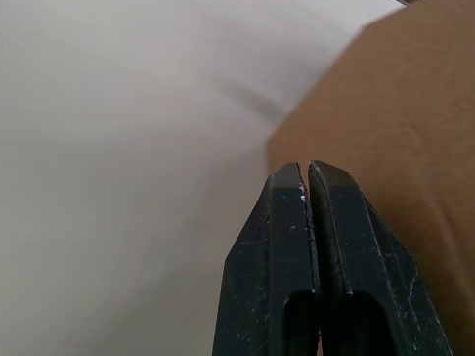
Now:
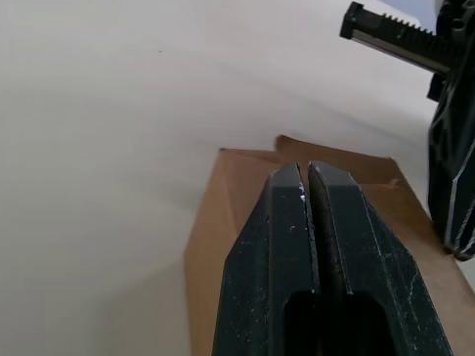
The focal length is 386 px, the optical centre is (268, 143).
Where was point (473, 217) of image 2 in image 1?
moved
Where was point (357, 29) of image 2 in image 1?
moved
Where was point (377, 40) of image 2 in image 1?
moved
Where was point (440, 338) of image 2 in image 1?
on the gripper
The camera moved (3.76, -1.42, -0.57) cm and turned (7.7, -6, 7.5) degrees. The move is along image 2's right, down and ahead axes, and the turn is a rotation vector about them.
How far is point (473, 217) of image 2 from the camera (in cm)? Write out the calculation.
Same point in image 1: it moved, so can't triangulate
Estimated depth ~ 9.7 cm
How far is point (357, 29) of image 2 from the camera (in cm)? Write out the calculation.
Same point in image 1: it moved, so can't triangulate
Estimated depth ~ 14.6 cm
